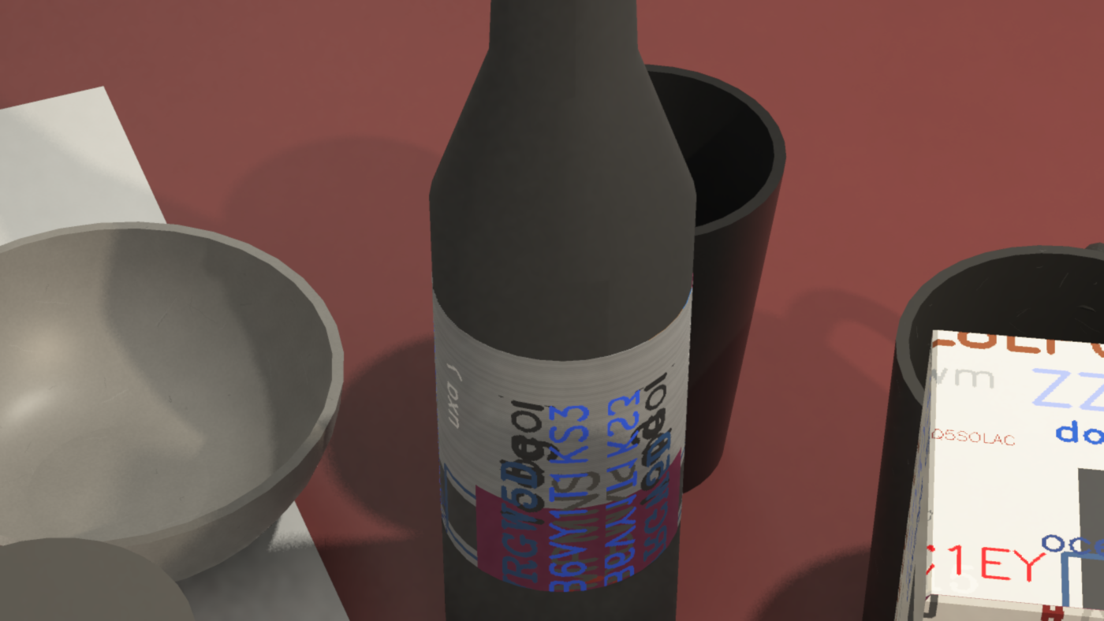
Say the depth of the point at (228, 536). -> 635 millimetres
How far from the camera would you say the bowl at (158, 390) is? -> 719 millimetres
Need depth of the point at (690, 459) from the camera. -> 690 millimetres
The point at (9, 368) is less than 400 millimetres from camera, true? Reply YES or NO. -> NO
